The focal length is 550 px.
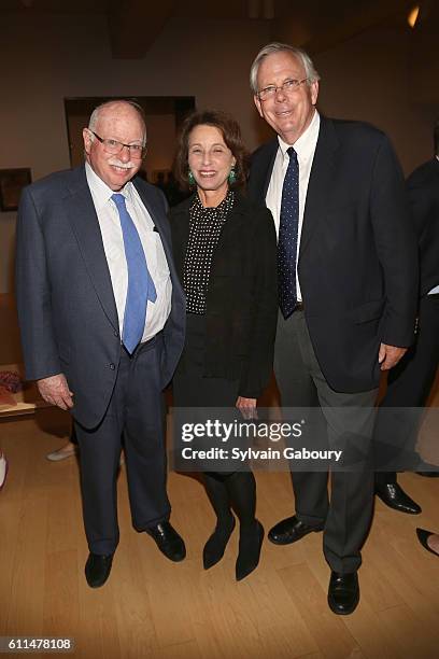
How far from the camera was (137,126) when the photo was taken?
2018mm

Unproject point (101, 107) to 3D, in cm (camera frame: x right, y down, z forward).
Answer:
(-43, -82, 202)

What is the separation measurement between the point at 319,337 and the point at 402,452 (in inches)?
57.2

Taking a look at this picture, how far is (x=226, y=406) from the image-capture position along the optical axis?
7.16ft

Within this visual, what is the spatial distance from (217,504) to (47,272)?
121 cm

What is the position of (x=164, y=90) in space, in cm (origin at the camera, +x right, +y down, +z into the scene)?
(-77, -333, 769)

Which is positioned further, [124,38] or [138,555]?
[124,38]

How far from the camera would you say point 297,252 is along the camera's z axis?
6.81 feet

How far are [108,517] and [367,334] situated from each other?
1.34 metres

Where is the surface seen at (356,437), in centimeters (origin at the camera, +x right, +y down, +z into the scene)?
(54, 42, 215)

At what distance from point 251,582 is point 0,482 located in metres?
1.54

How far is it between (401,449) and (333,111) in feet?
21.4

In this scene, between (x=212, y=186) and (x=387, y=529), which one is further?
(x=387, y=529)

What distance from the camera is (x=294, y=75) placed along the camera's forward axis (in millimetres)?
1997

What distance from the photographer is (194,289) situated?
2.14 m

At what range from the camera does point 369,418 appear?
2170mm

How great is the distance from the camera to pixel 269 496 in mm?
2986

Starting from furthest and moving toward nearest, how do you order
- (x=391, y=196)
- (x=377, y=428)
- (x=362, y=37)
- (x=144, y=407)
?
(x=362, y=37)
(x=377, y=428)
(x=144, y=407)
(x=391, y=196)

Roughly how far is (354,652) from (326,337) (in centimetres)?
115

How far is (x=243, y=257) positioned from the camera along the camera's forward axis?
6.69ft

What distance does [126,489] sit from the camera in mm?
3119

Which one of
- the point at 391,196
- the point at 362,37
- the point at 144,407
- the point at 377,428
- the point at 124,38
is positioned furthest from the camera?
the point at 362,37

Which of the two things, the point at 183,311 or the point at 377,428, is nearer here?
the point at 183,311
